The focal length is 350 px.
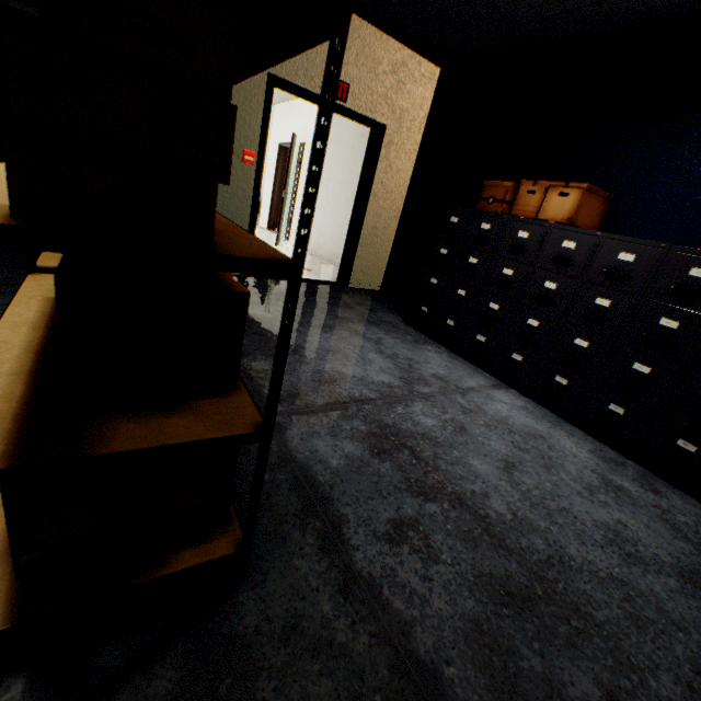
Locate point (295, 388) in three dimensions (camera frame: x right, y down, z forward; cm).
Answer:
(-34, 23, 215)

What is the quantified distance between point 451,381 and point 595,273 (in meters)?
1.27

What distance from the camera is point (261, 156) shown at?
3.88 meters

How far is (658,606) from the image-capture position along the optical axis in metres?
1.32

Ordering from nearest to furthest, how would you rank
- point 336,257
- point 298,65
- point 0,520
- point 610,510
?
point 0,520, point 610,510, point 298,65, point 336,257

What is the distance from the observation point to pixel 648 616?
1273 millimetres

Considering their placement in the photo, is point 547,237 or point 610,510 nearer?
point 610,510

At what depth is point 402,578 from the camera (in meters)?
1.18

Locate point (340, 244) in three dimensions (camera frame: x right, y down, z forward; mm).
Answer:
(-194, -1975, 6551)

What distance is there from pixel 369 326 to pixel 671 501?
2588 millimetres

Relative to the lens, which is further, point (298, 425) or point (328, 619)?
point (298, 425)

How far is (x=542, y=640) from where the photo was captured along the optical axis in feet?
3.61

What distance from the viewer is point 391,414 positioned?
2143mm

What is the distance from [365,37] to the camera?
3916mm

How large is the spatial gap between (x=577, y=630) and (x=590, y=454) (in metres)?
1.42

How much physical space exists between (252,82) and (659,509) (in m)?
4.78

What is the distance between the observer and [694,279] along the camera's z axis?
207cm

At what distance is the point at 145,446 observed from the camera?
28.7 inches

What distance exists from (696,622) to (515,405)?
1.53 metres

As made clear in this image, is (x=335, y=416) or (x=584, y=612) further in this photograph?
(x=335, y=416)

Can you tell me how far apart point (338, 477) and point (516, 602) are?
0.77 metres

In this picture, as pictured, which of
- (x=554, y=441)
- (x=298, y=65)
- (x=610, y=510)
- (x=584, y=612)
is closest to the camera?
(x=584, y=612)

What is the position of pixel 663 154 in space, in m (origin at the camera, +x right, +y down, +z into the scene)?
(2.42, -1.51, 2.71)
